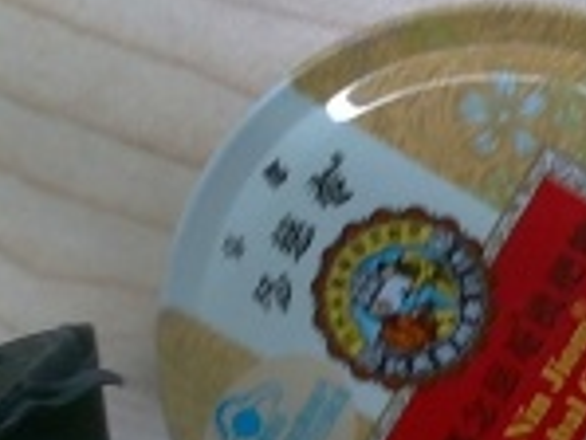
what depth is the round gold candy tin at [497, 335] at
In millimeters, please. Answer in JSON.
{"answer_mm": 84}
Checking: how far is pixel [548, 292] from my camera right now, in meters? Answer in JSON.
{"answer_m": 0.083}
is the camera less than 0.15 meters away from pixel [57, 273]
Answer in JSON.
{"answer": true}
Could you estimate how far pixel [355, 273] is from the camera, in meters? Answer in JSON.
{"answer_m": 0.085}
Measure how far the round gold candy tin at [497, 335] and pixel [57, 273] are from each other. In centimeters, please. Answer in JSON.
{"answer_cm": 5.8}
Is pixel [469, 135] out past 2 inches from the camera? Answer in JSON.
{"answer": true}
